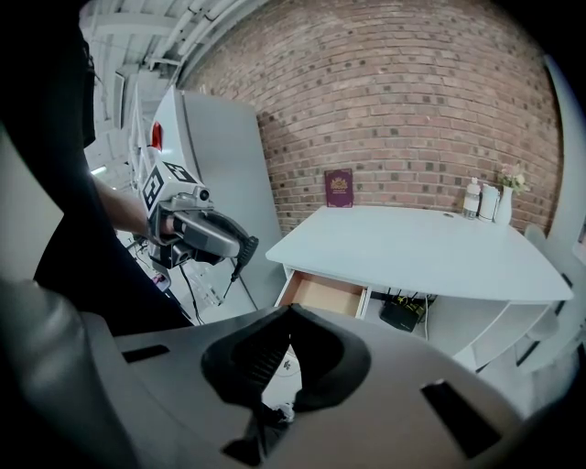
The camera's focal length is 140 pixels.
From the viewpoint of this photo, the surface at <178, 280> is 154 centimetres away.
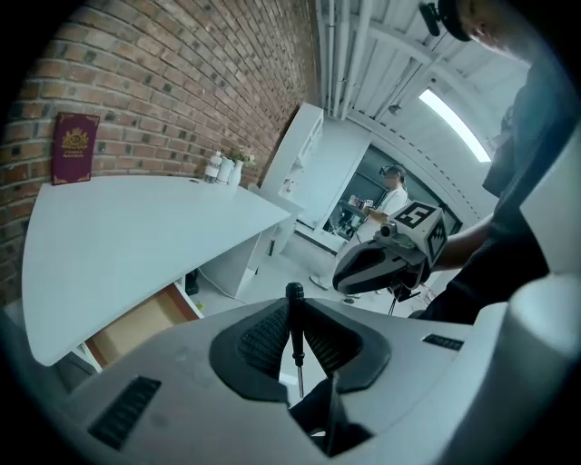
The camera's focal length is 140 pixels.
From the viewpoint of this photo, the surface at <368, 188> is 275 centimetres away.
